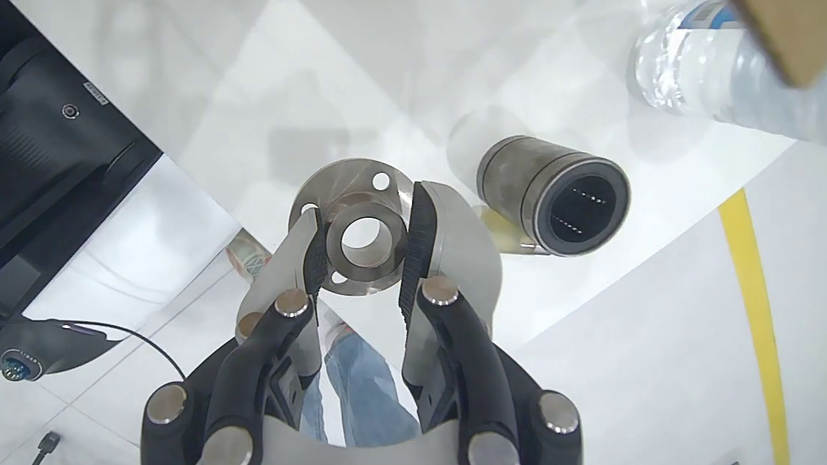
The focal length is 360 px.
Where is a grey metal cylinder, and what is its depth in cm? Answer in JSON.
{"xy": [528, 180], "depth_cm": 17.6}
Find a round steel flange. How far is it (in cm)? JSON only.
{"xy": [352, 190], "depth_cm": 12.1}
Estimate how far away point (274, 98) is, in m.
0.205
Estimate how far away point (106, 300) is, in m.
0.497
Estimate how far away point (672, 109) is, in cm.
20.7
